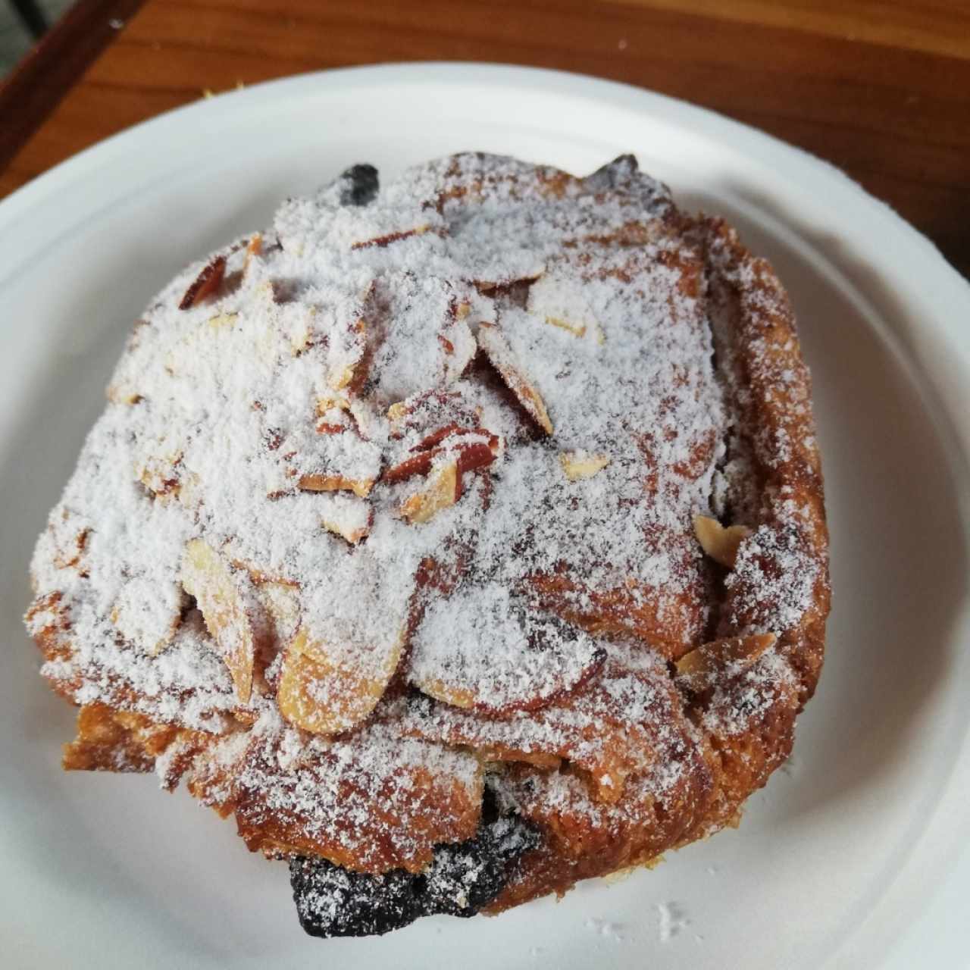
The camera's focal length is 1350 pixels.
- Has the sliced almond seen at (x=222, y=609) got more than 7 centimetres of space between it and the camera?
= yes
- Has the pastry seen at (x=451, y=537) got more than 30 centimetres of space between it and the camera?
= no
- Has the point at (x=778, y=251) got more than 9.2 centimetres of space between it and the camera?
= yes
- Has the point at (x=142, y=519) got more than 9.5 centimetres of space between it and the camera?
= yes
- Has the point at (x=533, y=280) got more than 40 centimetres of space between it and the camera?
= no
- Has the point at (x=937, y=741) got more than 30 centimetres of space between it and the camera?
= no
